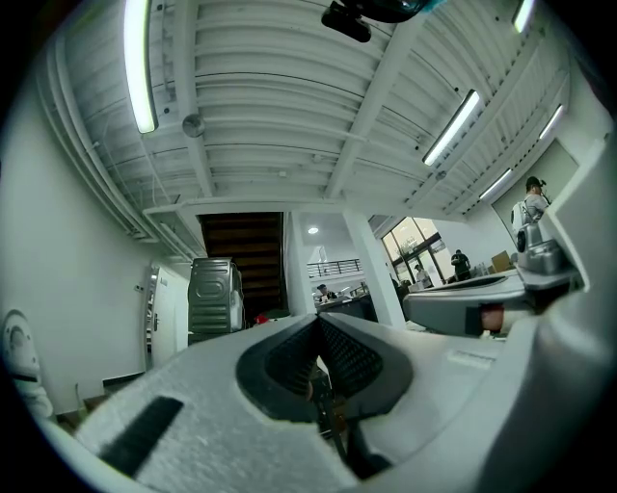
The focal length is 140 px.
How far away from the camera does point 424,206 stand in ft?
9.45

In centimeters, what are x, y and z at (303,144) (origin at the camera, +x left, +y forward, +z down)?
(10.6, 142.7, -110.6)

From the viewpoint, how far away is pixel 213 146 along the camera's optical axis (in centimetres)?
117.8

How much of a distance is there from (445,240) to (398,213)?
3.96 meters

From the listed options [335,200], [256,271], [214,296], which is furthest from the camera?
[256,271]

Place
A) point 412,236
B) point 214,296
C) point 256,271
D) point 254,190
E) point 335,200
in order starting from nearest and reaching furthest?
point 214,296, point 254,190, point 335,200, point 256,271, point 412,236

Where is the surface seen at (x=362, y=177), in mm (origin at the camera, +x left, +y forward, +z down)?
(-724, 1979, -990)

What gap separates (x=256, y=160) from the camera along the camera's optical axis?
1.48 meters

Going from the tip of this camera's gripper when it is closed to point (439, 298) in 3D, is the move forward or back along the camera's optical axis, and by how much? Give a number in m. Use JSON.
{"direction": "back", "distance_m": 0.022}

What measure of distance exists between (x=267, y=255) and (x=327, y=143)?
197.6 centimetres

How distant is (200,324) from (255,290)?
5.317 ft

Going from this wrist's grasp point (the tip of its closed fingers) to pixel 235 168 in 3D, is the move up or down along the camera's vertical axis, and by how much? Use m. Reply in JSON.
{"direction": "up", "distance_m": 0.958}

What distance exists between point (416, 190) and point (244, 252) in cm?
336.0

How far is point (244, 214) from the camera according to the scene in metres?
2.05

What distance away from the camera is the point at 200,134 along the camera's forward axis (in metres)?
0.80

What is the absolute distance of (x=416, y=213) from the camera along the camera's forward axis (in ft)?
9.03

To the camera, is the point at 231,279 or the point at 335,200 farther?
the point at 335,200

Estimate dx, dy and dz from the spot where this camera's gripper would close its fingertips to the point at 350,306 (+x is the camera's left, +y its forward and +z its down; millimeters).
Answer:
(-454, 1573, 711)

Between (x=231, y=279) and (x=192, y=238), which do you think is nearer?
(x=231, y=279)

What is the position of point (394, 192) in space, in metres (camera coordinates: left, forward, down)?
(-1.476, 2.347, -0.950)

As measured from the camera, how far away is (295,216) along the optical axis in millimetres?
2032

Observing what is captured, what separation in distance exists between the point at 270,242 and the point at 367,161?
1.95 meters

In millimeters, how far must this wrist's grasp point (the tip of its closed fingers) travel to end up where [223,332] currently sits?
1600

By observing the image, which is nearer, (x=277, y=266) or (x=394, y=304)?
(x=394, y=304)

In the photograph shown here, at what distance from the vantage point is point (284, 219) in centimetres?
242.2

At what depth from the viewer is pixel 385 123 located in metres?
1.27

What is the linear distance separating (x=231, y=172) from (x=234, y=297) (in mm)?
1466
